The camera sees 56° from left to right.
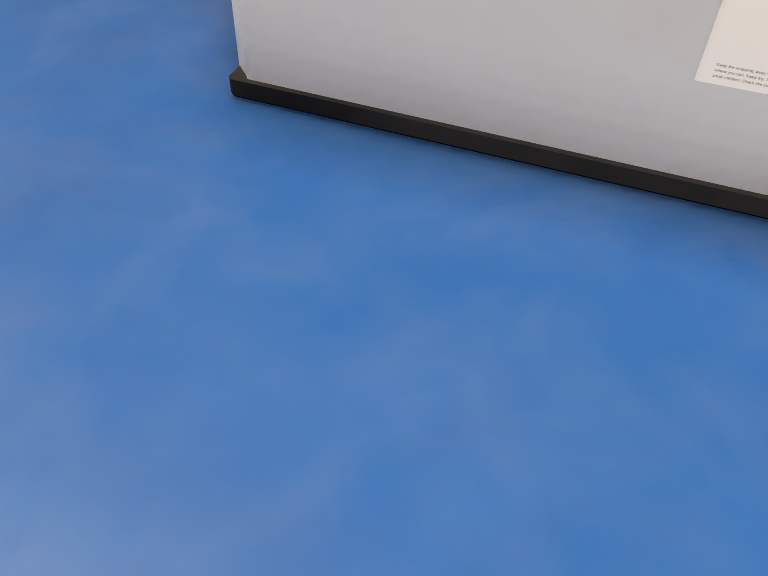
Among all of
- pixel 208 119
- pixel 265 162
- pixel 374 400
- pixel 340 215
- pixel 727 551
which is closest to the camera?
pixel 727 551

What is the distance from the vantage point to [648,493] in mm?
181

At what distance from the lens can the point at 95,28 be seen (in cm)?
35.1

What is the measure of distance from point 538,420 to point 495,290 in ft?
0.163

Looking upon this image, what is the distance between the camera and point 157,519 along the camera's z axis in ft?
0.566

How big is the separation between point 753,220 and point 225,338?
0.188 metres

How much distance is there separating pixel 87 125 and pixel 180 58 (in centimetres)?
6.3

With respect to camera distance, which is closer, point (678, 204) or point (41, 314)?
point (41, 314)

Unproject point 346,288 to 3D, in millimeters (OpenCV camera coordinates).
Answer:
(-12, 0, 229)

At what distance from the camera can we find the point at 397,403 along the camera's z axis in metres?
0.198

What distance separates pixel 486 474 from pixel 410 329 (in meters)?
0.052

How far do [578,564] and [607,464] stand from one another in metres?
0.029

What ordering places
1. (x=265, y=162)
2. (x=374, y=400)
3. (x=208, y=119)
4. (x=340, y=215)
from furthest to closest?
(x=208, y=119) → (x=265, y=162) → (x=340, y=215) → (x=374, y=400)

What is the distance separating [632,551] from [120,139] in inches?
9.11

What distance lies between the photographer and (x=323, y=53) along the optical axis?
279mm

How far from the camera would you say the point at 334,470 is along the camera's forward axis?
0.601 ft

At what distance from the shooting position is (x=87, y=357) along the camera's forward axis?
0.207 m

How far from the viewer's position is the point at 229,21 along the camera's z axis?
36.0cm

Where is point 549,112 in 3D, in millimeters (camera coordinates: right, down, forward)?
(60, -63, 262)

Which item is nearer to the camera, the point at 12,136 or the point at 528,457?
the point at 528,457

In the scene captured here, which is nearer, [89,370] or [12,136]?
[89,370]

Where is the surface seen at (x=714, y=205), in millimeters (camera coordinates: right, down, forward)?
(119, -30, 262)

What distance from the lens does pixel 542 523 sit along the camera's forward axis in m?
0.174
